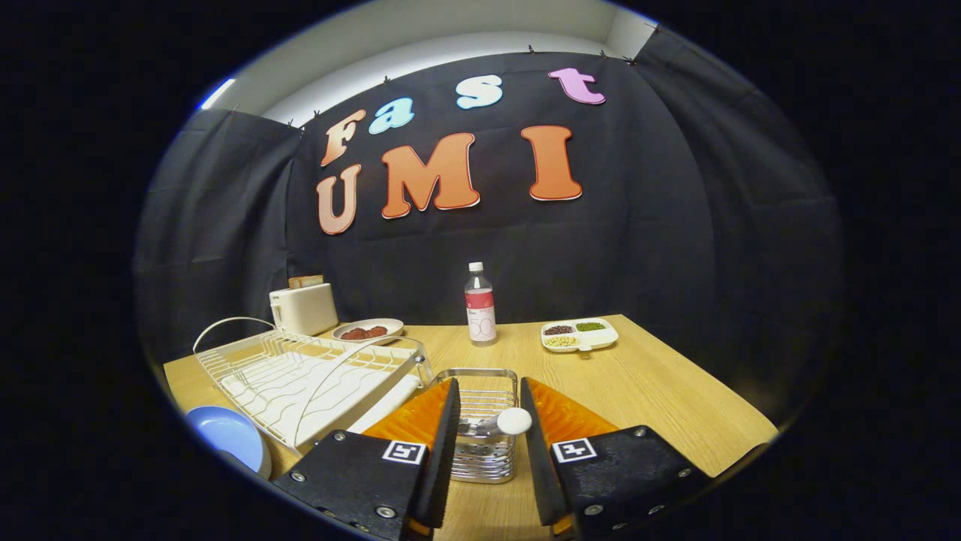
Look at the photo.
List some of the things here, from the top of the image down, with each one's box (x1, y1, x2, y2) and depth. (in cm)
- black curtain: [287, 53, 712, 325]; 59.7 cm
- blue letter: [369, 98, 414, 134]; 73.1 cm
- orange letter: [321, 109, 366, 167]; 80.8 cm
- orange letter: [521, 125, 583, 201]; 63.7 cm
- orange letter: [382, 133, 480, 219]; 69.7 cm
- orange letter: [316, 165, 361, 235]; 85.1 cm
- plastic bottle: [465, 262, 496, 346]; 47.8 cm
- white toaster: [269, 283, 339, 336]; 58.3 cm
- white divided plate: [541, 318, 619, 352]; 40.4 cm
- white round knob: [497, 407, 532, 436]; 8.0 cm

